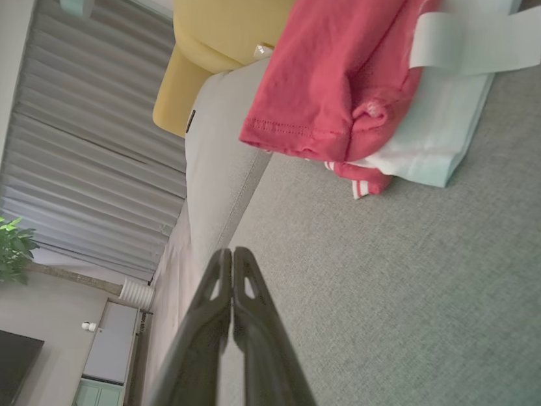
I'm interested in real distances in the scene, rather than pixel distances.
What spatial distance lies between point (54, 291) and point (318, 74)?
3914 millimetres

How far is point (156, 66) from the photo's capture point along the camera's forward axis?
3.467 metres

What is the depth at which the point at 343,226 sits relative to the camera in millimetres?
224

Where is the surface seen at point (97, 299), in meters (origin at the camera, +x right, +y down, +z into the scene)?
(-1.980, 1.105, 3.394)

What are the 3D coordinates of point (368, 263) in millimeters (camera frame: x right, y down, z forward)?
(57, 36, 194)

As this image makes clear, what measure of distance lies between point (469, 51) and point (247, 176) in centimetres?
50.5

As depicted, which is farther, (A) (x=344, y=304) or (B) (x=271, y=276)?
(B) (x=271, y=276)

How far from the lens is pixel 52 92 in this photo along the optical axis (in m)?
3.278

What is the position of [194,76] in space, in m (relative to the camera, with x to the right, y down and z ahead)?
(-0.640, -1.052, 2.714)

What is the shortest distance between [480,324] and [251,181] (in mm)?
544

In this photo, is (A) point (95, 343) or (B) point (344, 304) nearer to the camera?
(B) point (344, 304)

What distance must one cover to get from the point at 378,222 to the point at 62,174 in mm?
4186

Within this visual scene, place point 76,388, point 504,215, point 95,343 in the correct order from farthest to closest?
point 95,343, point 76,388, point 504,215

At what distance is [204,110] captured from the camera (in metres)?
1.651

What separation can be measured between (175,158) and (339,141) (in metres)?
3.832

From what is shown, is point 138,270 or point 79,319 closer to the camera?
point 79,319

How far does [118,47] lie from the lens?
3317 millimetres

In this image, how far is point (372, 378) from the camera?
16.2 cm

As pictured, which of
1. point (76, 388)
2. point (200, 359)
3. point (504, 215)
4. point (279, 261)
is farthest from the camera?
point (76, 388)

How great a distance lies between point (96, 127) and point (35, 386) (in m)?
2.648

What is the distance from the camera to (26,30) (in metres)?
3.023

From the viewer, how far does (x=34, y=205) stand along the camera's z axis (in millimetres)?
3550

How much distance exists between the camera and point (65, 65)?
10.616 ft
